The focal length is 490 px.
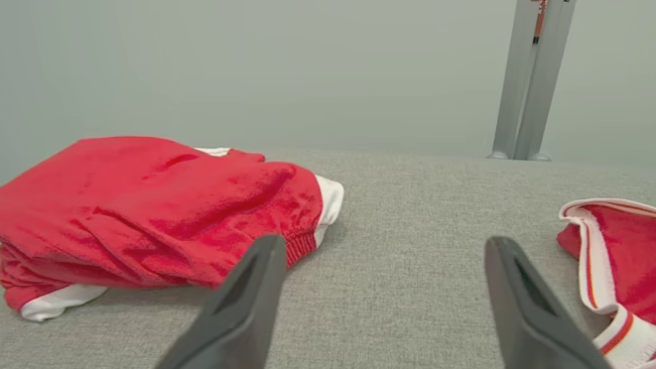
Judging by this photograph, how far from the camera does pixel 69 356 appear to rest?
24.4 centimetres

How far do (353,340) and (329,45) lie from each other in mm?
546

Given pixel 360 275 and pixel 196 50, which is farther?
pixel 196 50

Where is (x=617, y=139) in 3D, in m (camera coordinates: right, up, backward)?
(0.450, 0.071, -0.721)

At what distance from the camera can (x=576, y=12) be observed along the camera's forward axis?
2.129ft

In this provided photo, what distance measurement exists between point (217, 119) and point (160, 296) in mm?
534

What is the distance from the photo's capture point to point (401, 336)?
0.241 metres

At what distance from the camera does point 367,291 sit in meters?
0.271

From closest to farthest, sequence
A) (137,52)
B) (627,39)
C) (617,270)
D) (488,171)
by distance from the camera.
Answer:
(617,270) < (488,171) < (627,39) < (137,52)

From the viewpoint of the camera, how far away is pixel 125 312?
268 millimetres

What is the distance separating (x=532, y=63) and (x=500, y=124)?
9.8 centimetres

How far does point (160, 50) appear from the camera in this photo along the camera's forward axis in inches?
29.19

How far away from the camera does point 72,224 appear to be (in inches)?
10.44

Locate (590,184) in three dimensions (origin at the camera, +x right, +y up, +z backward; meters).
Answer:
(0.219, 0.001, -0.387)

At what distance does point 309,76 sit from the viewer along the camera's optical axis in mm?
735

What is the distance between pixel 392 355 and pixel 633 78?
0.653 meters

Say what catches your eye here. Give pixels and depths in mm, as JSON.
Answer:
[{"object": "bunched red garment", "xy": [151, 215], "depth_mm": 268}]

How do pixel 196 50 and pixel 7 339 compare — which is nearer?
pixel 7 339
